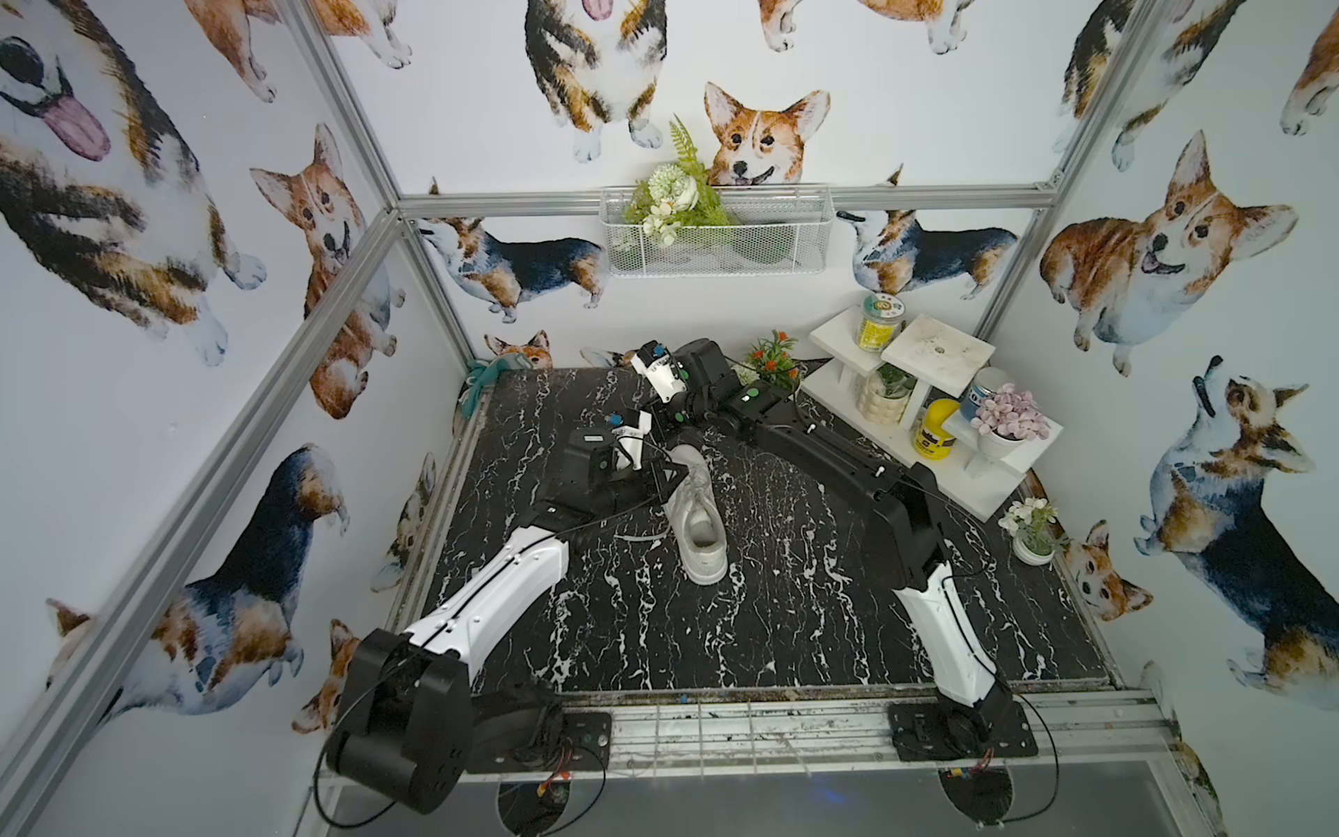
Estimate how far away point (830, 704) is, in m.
0.799
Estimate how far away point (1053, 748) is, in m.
0.713
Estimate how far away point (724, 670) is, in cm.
81.8
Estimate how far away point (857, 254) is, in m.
1.063
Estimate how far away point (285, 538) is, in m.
0.693
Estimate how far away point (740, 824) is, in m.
0.695
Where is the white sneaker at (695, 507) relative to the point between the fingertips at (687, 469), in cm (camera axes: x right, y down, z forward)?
1.1, 7.4, 7.8
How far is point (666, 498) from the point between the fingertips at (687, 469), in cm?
10.7
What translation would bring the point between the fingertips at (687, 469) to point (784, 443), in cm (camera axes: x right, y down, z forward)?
12.4, -5.2, -18.1
